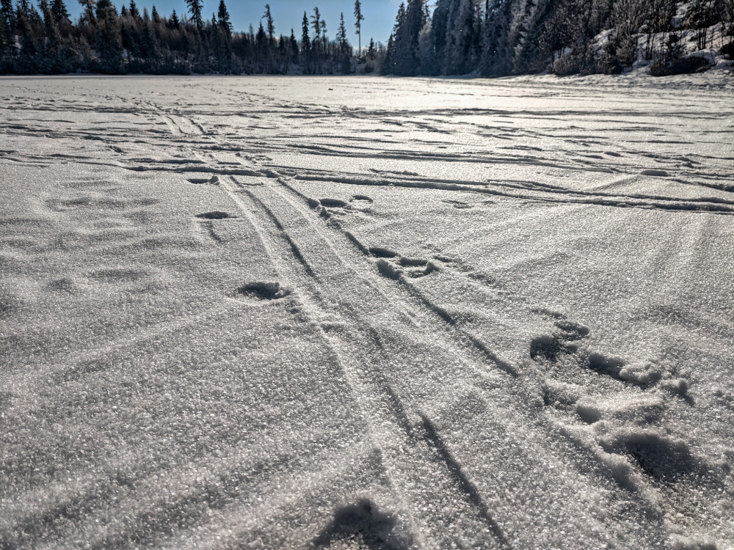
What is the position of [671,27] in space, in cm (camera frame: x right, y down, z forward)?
(1286, -1044, 1560)

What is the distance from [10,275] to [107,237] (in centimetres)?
48

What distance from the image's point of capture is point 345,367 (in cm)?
124

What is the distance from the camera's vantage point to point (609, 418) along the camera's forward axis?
1052 mm

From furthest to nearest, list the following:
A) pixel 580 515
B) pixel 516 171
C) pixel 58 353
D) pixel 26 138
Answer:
pixel 26 138
pixel 516 171
pixel 58 353
pixel 580 515

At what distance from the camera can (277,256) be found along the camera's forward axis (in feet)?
6.45

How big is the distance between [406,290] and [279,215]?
1.22 meters

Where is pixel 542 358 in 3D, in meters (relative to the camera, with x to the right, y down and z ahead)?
(0.61, 0.29, 1.28)

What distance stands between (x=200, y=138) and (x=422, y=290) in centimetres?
447

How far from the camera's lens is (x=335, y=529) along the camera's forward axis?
2.77 ft

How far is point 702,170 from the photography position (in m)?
3.26

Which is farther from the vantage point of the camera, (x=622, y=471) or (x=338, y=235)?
(x=338, y=235)

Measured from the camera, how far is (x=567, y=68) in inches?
702

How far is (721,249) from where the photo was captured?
1.95 metres

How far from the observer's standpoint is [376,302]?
158 cm

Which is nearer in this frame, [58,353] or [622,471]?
[622,471]

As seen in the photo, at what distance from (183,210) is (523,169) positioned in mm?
2915

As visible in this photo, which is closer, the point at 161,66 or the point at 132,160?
the point at 132,160

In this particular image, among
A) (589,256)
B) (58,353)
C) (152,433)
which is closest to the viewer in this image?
(152,433)

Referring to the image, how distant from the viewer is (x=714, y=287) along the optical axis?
1.64 meters

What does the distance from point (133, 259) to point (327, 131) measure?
4.00m

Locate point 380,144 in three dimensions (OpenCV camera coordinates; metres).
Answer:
(0.16, -1.58, 4.49)

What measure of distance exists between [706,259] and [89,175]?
4.38 m
